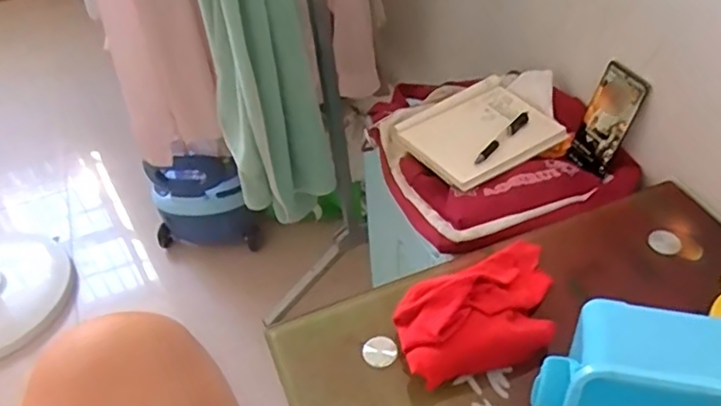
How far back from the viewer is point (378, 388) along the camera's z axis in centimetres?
60.3

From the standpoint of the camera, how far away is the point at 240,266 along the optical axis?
169.9 cm

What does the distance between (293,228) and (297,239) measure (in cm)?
3.1

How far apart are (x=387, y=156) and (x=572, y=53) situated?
30.1 centimetres

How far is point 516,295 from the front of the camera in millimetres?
629

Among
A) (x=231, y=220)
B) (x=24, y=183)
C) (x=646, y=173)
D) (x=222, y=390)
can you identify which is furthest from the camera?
(x=24, y=183)

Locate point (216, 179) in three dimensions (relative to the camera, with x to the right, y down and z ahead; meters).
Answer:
(-0.356, -0.058, 1.527)

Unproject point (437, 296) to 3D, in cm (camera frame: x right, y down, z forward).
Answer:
(7.4, 8.9, 59.1)

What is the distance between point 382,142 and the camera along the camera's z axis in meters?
0.90

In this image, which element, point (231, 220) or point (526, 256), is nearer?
point (526, 256)

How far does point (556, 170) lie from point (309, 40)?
1.546 ft

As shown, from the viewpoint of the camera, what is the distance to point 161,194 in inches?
59.29

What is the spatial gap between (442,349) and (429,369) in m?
0.02

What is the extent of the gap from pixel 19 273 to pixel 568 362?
57.26 inches

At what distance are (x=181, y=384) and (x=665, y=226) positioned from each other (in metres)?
0.56

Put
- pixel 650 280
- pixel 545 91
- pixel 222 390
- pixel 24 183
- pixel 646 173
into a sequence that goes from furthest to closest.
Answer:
pixel 24 183 > pixel 545 91 > pixel 646 173 > pixel 650 280 > pixel 222 390

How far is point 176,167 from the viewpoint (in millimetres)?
1454

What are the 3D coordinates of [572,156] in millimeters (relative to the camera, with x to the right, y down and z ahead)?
(302, -67, 874)

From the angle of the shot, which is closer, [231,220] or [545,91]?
[545,91]

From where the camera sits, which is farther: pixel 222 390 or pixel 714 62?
pixel 714 62

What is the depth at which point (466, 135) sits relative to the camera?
2.762ft

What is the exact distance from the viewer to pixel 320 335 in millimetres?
642

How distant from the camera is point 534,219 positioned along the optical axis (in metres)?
0.76
